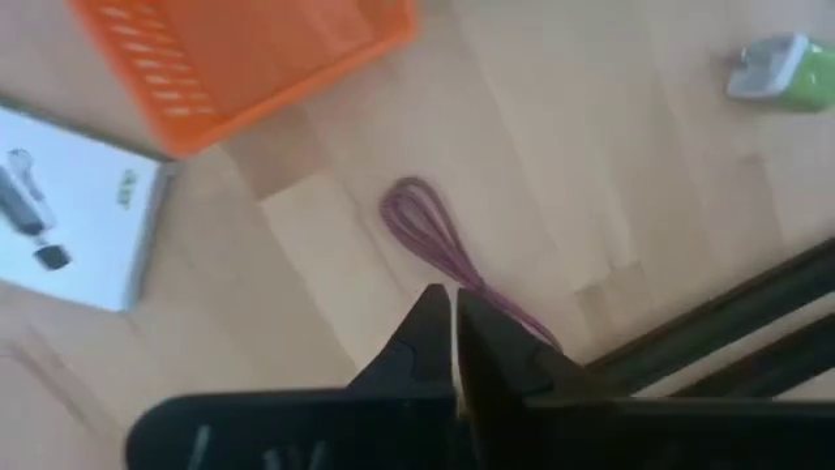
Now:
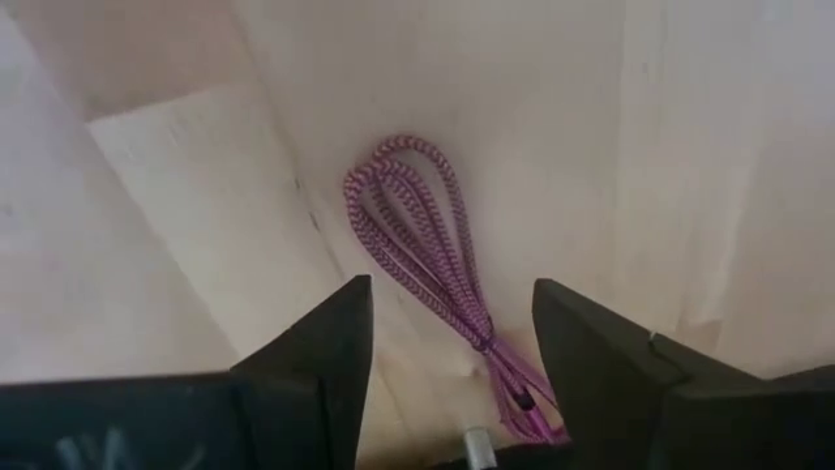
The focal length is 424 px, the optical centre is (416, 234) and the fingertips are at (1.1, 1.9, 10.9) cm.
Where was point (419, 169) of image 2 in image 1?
[418, 194]
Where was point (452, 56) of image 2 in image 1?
[421, 141]
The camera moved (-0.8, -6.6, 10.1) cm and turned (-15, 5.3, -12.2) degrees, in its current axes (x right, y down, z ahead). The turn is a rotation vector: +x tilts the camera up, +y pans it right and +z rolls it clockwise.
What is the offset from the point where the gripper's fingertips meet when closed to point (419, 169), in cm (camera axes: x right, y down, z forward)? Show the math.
Same point in image 1: (418, 194)
Lens distortion: small
Corrected for the turn = (418, 194) rotated by (15, -5.3, 12.2) degrees = (399, 74)
Parallax in y = 74 - 169 = -95 px
Pixels from centre = 74 - 234 = -160 px
Depth = (focal length * move down - pixels from centre * move ahead) / parallax = (424 * (-6.6) - (-160) * 10.1) / (-95) = (-2798.4 - (-1616)) / (-95) = -1182.4 / (-95) = 12.4 cm
Right of the camera = (x - centre x) * depth / focal length = (419 - 416) * 12.4 / 424 = 0.1 cm
Down from the camera = (y - centre y) * depth / focal length = (169 - 234) * 12.4 / 424 = -1.9 cm
Offset = (right, down, depth) - fingertips = (0.1, -1.9, 12.4) - (1.1, 1.9, 10.9) = (-1.0, -3.8, 1.5) cm
Between the fingers? no
